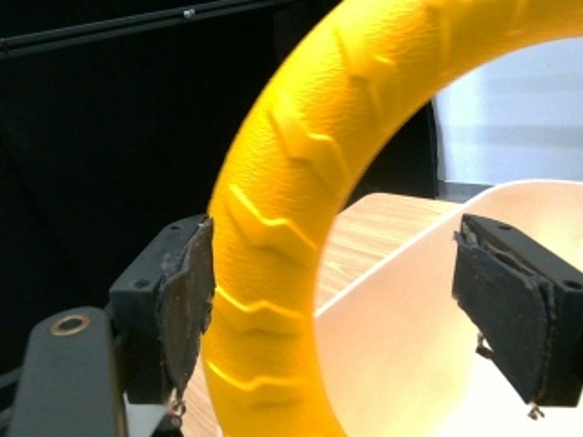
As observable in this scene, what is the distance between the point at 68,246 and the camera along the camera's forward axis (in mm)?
1123

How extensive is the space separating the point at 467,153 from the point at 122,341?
1.87m

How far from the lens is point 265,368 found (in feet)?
0.42

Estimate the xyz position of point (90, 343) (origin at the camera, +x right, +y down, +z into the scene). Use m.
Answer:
(-0.031, 0.019, 0.062)

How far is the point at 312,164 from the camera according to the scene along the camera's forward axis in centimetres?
11.5

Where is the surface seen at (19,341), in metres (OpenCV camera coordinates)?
(-0.757, 0.342, 1.105)

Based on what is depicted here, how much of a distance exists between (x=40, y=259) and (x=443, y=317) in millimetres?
1143

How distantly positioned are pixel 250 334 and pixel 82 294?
1.23 metres

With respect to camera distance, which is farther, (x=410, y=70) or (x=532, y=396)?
(x=410, y=70)

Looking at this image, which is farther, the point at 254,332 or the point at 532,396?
the point at 254,332

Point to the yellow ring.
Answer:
(297, 182)

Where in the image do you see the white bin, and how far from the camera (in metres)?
(423, 319), 0.251 metres

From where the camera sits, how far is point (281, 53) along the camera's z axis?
1.39m

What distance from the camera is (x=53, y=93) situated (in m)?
1.01

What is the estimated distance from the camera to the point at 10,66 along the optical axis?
0.94 m

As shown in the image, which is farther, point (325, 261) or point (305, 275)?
point (325, 261)

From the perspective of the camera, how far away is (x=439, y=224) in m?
0.25

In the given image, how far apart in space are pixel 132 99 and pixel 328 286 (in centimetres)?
91.5

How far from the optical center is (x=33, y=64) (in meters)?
0.97
